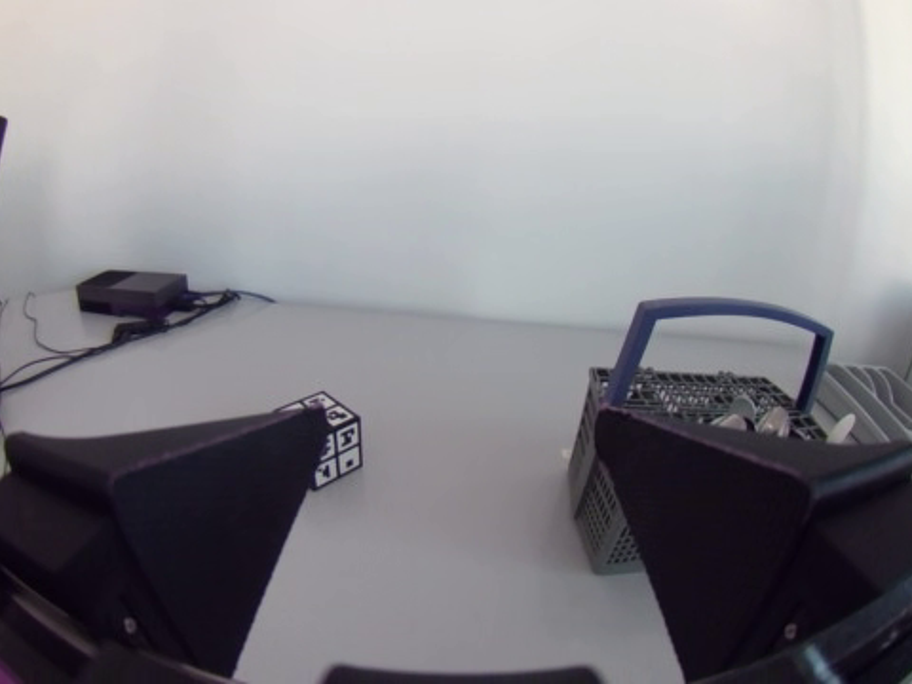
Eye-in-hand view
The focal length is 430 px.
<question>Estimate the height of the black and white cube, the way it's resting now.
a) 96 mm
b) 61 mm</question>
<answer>b</answer>
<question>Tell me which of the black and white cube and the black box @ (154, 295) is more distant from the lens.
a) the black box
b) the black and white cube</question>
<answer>a</answer>
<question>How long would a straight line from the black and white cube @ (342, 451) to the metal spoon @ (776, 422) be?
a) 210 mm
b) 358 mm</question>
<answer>b</answer>
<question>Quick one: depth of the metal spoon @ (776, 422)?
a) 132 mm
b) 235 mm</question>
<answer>b</answer>
